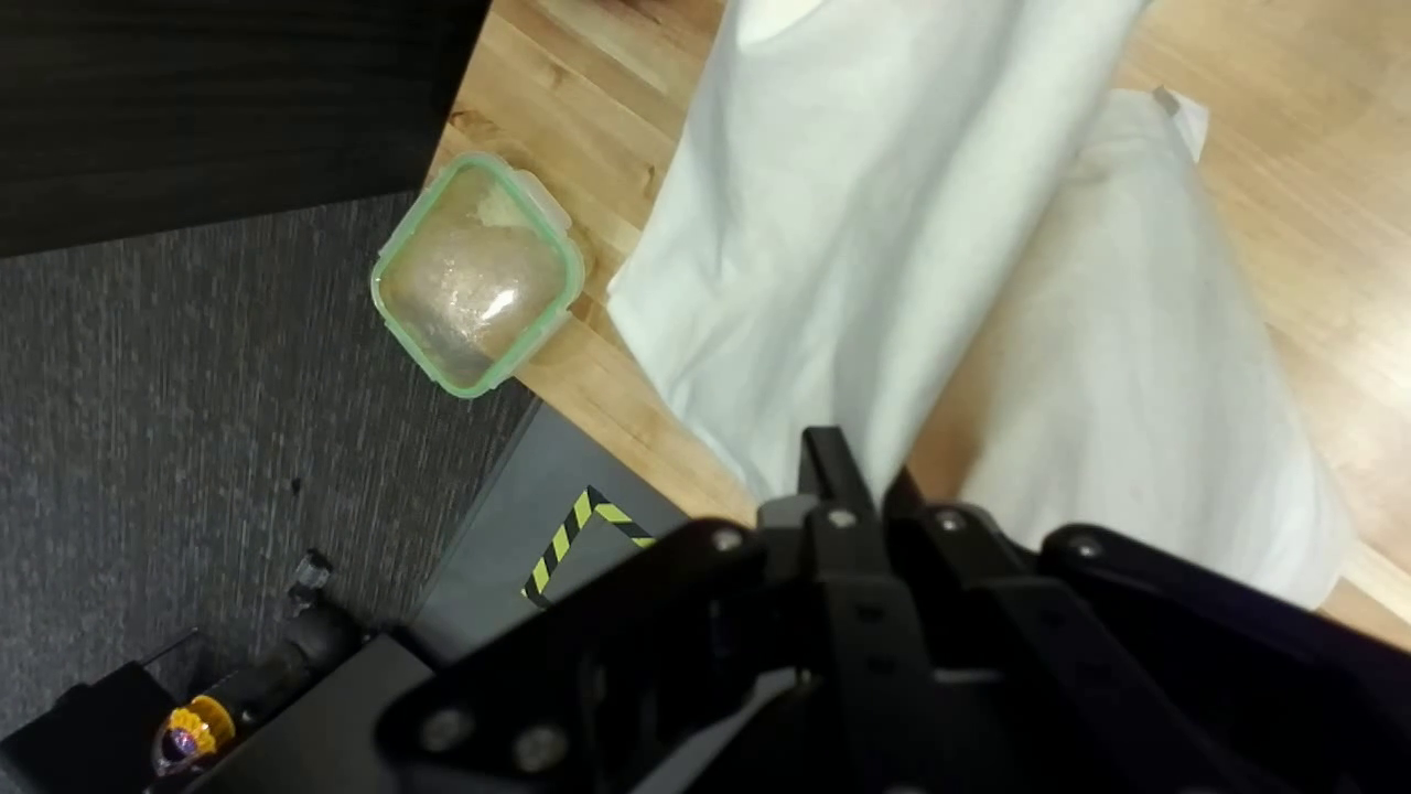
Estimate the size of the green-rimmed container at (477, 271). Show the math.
Real size: about 16.1 cm
Edge pixels: (410, 208), (547, 338)
Size in pixels = sqrt((547 - 410)^2 + (338 - 208)^2) = 189 px
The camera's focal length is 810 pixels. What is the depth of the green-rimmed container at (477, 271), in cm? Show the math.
Depth = focal length * real size / size in pixels = 810 * 16.1 / 189 = 69.0 cm
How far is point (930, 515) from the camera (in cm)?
13.0
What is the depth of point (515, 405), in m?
2.119
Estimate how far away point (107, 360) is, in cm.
271.9
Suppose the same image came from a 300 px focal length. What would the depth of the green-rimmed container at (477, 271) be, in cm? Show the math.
Depth = focal length * real size / size in pixels = 300 * 16.1 / 189 = 25.6 cm
